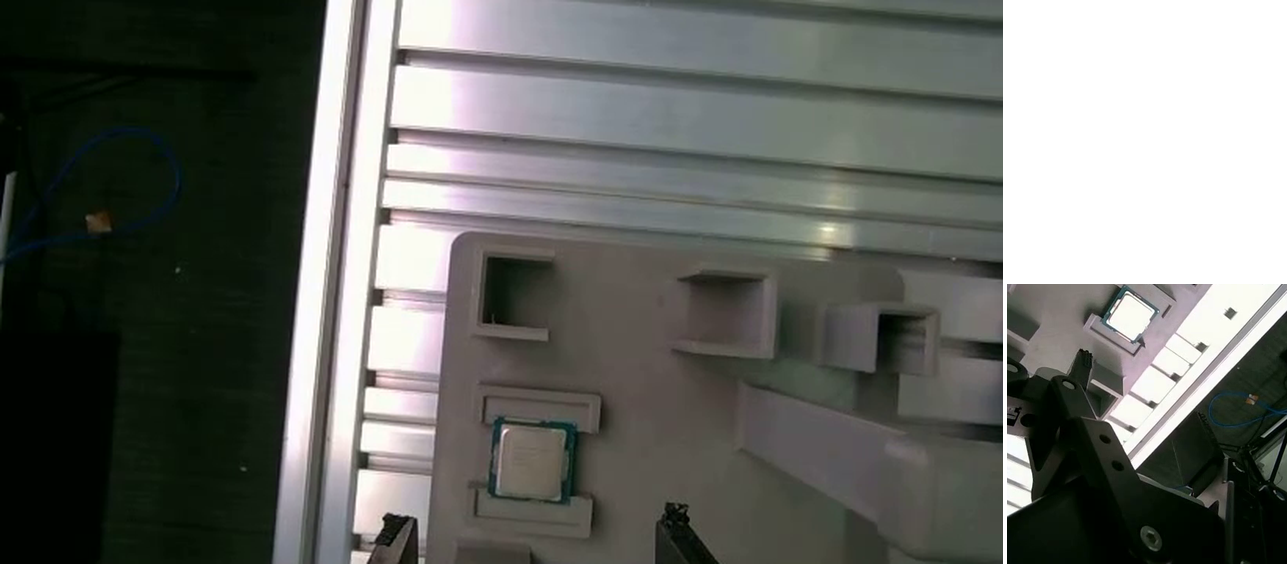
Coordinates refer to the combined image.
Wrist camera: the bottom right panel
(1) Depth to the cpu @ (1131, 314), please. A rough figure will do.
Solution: Its depth is about 25 centimeters.
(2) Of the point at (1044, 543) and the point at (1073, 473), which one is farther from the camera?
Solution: My answer is the point at (1073, 473).
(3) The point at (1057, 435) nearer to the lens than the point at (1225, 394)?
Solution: yes
